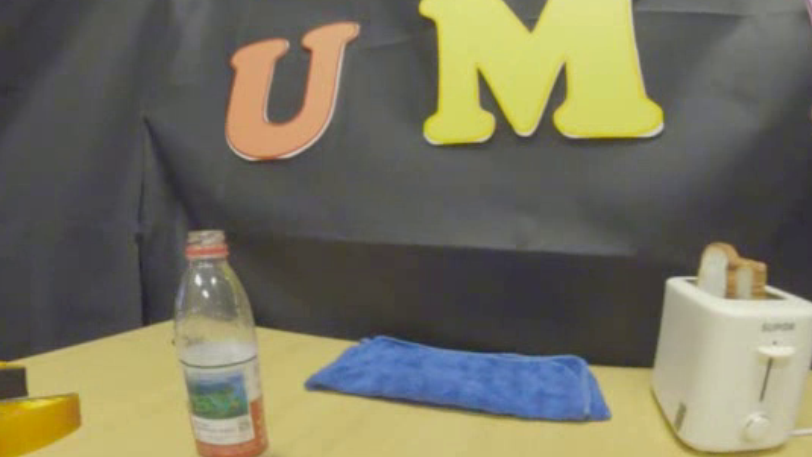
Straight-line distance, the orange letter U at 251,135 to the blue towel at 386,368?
60.4 cm
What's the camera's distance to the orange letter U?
90.2 cm
